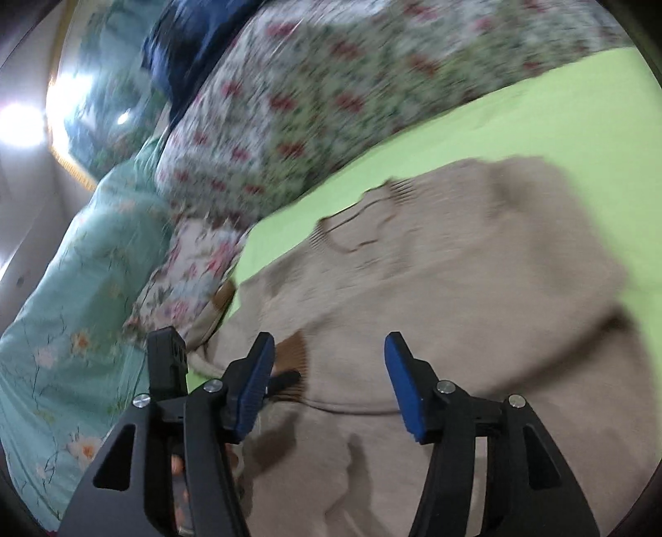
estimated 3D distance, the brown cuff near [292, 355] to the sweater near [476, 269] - 8.9 inches
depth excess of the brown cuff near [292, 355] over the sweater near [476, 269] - 3.9 inches
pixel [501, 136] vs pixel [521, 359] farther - pixel [501, 136]
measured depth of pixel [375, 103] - 14.1 inches
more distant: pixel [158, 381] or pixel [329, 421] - pixel [329, 421]
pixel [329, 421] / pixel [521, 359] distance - 6.9 inches
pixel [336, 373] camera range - 9.5 inches
